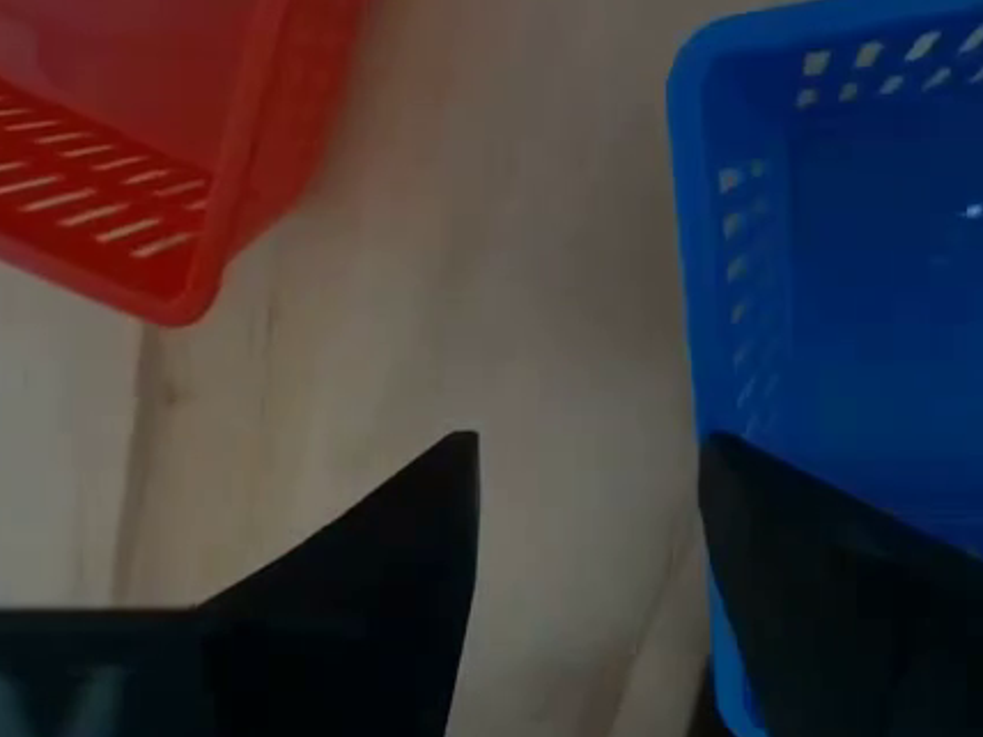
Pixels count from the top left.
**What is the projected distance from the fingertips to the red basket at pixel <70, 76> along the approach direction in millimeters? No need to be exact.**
88 millimetres

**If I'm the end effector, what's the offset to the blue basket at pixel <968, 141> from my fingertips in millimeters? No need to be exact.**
85 millimetres to the right; 41 millimetres up; 69 millimetres forward

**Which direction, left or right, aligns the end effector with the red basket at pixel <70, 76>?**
left

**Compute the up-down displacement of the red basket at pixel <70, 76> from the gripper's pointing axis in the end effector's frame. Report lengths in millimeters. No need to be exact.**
54 millimetres up

